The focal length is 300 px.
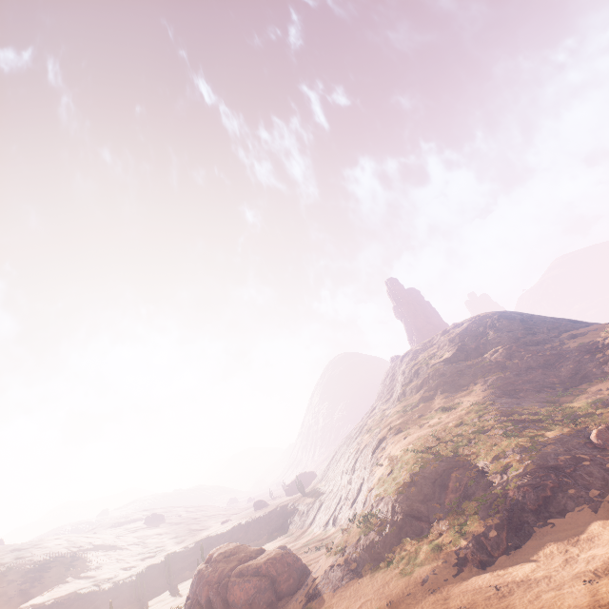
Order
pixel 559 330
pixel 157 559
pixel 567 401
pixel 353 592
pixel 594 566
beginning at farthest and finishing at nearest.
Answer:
pixel 157 559, pixel 559 330, pixel 567 401, pixel 353 592, pixel 594 566

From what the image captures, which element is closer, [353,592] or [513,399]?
[353,592]

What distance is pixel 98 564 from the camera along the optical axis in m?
59.8

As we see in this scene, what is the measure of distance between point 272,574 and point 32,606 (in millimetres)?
53480

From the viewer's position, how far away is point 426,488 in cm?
2420

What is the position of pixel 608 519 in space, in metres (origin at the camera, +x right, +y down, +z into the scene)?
(16.71, 11.79, 16.73)

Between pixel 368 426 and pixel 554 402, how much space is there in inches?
1296

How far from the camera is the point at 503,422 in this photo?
29.6 metres

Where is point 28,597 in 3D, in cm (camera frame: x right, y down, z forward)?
(-4567, 4835, 5031)

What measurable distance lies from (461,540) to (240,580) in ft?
56.2

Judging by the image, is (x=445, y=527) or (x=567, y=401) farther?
(x=567, y=401)

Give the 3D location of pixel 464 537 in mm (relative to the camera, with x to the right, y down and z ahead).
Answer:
(9972, 14469, 18938)

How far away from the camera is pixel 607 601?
11.6 metres

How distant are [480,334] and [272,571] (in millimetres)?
53588

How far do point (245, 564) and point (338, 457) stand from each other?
43624mm

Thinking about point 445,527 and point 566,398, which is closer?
point 445,527

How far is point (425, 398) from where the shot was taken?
4816 cm

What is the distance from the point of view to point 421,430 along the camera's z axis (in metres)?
36.6

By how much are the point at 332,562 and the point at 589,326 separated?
53.4 m

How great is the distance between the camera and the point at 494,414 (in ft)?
106

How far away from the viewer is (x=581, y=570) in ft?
45.6

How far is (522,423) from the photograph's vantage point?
28766 mm

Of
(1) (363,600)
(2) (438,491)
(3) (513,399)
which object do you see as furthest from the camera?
(3) (513,399)
